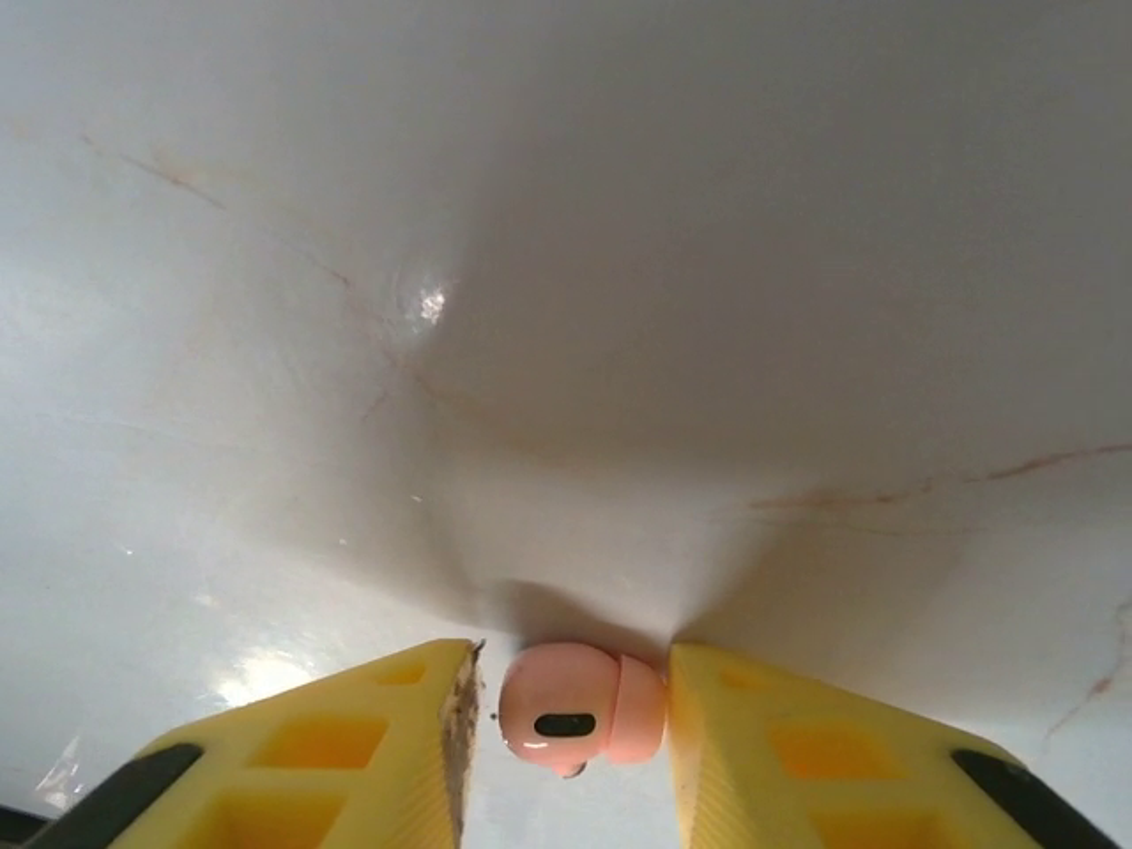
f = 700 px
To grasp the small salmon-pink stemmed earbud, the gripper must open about 0.023 m.
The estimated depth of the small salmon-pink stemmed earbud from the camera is 0.092 m.
